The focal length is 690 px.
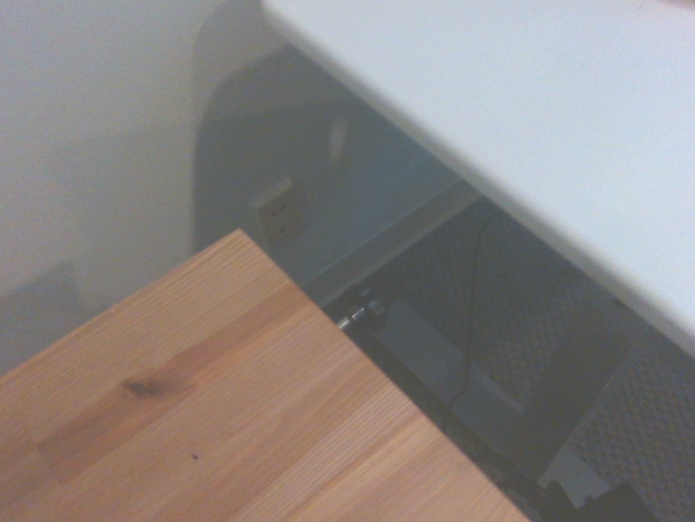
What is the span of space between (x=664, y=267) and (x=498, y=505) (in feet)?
0.66

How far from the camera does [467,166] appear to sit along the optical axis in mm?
524

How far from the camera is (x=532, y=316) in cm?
128.5

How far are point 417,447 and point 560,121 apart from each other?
29.0cm

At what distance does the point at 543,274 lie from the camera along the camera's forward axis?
1.33m

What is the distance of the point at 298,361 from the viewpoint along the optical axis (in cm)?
42.8

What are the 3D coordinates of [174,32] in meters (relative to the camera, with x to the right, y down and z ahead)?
(-0.182, -0.240, 0.736)

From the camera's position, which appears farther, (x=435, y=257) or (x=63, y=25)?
(x=435, y=257)

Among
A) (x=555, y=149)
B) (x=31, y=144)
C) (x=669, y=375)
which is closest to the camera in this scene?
(x=555, y=149)

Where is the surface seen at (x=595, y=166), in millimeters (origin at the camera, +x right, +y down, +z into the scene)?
(183, -70, 515)

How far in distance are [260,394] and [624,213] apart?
282mm

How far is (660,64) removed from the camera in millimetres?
578

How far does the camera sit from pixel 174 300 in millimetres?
456

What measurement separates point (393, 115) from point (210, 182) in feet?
1.39

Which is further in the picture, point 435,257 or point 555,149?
point 435,257

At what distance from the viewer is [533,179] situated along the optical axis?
508 millimetres

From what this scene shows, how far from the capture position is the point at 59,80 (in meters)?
0.68

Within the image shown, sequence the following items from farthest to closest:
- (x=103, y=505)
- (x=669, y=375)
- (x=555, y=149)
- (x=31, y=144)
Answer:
1. (x=669, y=375)
2. (x=31, y=144)
3. (x=555, y=149)
4. (x=103, y=505)

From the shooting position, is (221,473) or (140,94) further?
(140,94)

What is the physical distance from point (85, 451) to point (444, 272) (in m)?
1.01

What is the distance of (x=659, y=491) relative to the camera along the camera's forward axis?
110.2cm

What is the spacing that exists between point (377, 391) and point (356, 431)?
1.12 inches

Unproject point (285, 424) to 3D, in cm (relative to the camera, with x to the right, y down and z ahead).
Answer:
(-3.6, 9.6, 40.4)
